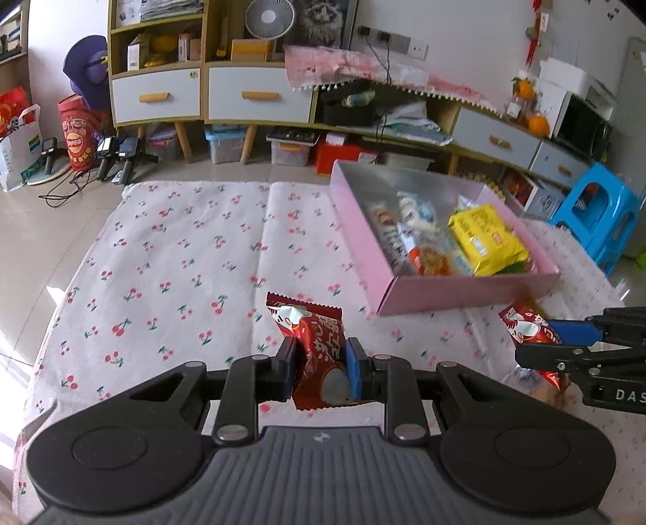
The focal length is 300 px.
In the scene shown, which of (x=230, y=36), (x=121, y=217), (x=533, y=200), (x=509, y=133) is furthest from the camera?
(x=533, y=200)

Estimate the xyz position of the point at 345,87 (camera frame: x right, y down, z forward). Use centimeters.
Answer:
(8.2, -61.8, 85.5)

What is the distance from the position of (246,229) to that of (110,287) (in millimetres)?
150

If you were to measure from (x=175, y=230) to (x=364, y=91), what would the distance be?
33.92 inches

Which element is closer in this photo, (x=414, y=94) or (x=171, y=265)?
(x=171, y=265)

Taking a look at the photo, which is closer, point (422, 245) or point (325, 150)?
point (422, 245)

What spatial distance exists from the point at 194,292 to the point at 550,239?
0.556 metres

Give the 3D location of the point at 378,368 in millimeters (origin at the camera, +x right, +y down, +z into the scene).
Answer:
(21, 34, 103)

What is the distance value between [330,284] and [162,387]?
19.8 centimetres

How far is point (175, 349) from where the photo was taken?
0.652 feet

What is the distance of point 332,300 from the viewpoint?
0.255 metres

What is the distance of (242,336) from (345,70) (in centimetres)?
94.5

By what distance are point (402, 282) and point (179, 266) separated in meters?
0.195

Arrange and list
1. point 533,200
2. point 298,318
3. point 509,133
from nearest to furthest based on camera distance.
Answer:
point 298,318 → point 509,133 → point 533,200

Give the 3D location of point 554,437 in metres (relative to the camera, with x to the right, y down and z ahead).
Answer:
(0.054, 0.038, 0.046)

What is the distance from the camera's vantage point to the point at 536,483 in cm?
3.5

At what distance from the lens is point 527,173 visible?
111.0 centimetres

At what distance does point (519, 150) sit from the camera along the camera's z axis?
102.2 cm

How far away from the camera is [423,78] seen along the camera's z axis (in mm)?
874

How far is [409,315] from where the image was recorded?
9.96 inches

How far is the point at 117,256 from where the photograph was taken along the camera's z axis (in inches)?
9.78

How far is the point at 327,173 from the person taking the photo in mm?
1093

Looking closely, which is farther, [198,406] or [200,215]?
[200,215]
